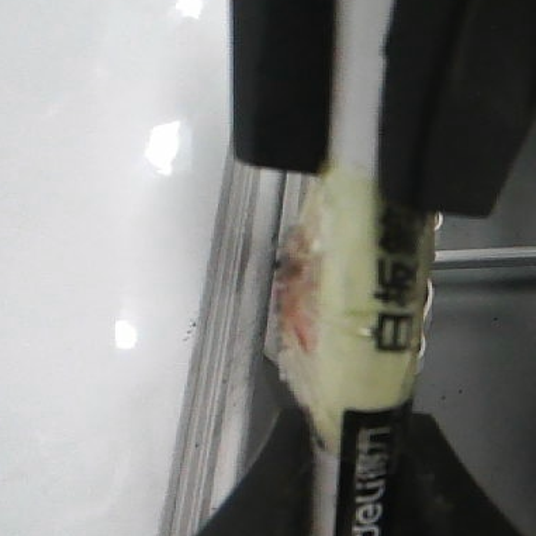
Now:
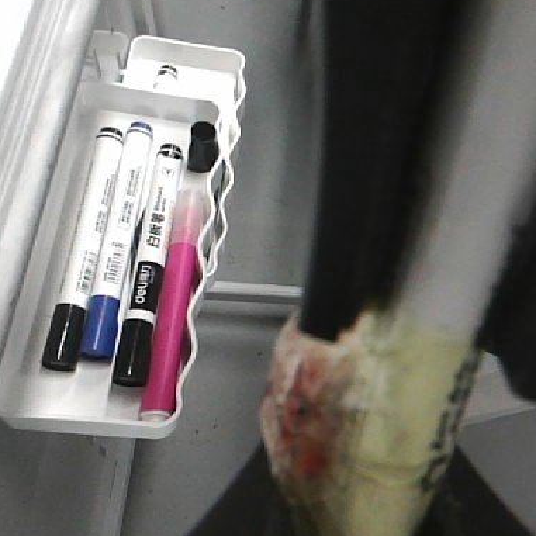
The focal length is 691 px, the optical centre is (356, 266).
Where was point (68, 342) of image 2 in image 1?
hidden
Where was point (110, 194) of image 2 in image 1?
hidden
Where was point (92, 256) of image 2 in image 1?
hidden
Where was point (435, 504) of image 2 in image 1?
on the gripper
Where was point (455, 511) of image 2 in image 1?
on the gripper
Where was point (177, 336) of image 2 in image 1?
hidden
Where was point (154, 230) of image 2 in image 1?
hidden
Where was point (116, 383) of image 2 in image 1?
hidden
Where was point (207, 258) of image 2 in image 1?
hidden
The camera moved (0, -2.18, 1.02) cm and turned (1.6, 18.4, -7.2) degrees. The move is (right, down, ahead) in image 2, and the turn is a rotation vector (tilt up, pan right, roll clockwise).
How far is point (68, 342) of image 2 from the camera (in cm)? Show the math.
Same point in image 1: hidden, so can't triangulate
Depth: about 34.1 cm
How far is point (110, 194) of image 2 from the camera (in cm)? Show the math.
Same point in image 1: hidden, so can't triangulate
Depth: about 38.6 cm
